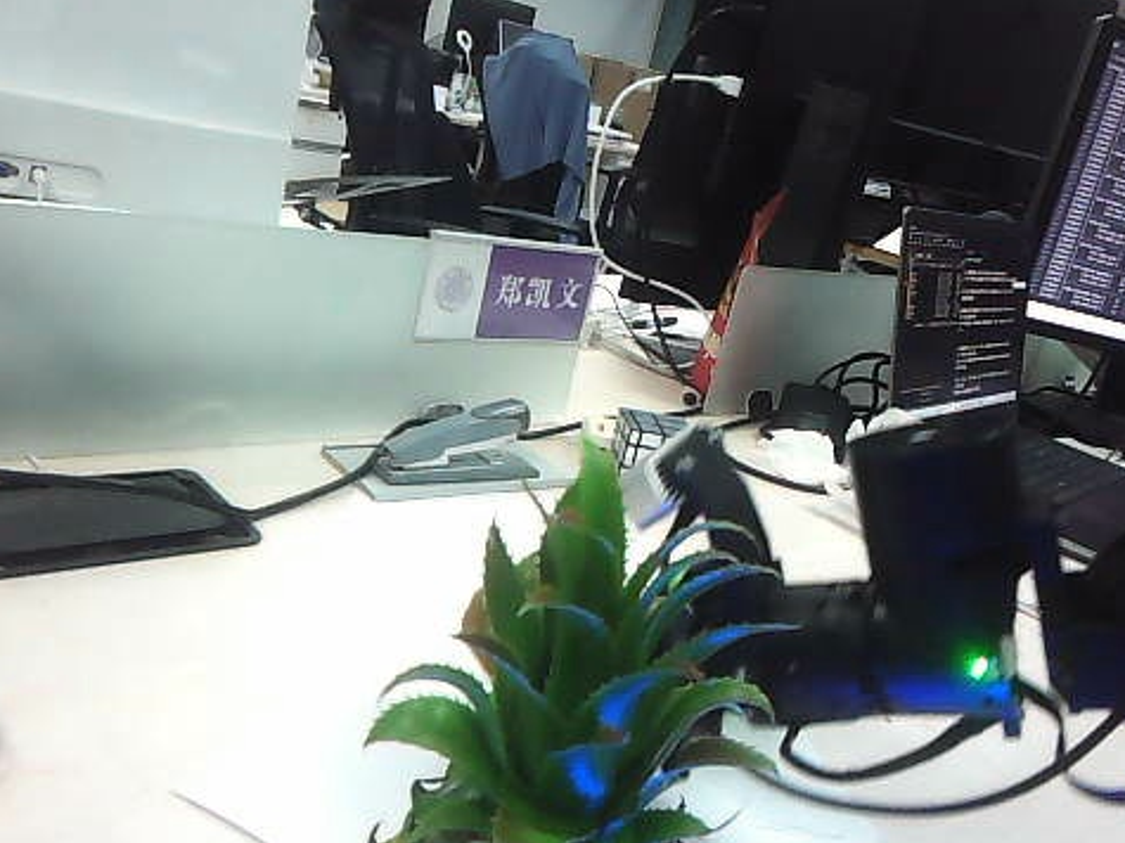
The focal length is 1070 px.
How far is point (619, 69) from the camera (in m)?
5.584
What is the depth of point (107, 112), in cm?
78.5
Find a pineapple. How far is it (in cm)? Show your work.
Location: (564, 742)
Endpoints: (424, 695), (749, 748)
Size in pixels = sqrt((749 - 424)^2 + (748 - 695)^2) = 329 px
Physical size ≈ 8.4 cm
Depth = focal length * physical size / size in pixels = 1070 * 8.4 / 329 = 27.3 cm
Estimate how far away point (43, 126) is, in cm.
76.6
